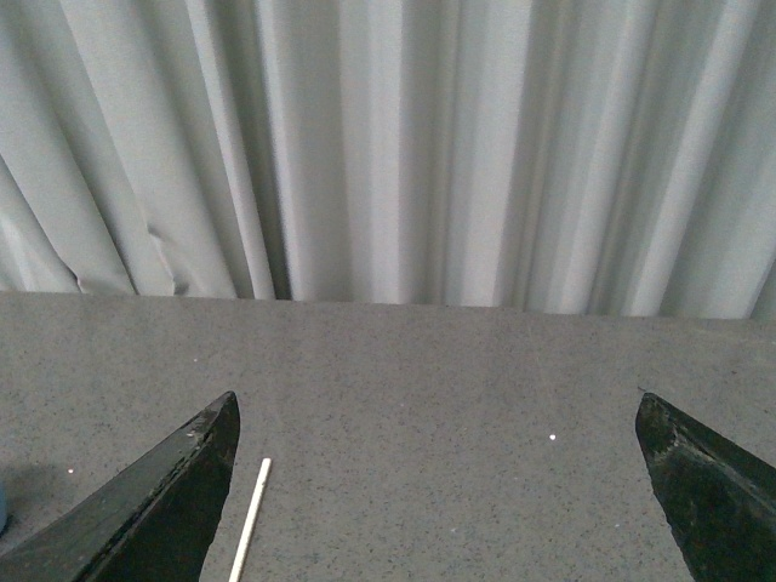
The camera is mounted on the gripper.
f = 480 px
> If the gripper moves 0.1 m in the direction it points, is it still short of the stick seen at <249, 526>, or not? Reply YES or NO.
YES
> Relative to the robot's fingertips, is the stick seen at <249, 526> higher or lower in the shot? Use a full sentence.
The stick seen at <249, 526> is lower in the shot.
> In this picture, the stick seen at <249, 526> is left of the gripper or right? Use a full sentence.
In this image, the stick seen at <249, 526> sits on the gripper's left.
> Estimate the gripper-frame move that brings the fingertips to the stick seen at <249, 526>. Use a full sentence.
The hand-frame displacement from the fingertips to the stick seen at <249, 526> is 0.121 m to the left, 0.284 m down and 0.165 m forward.
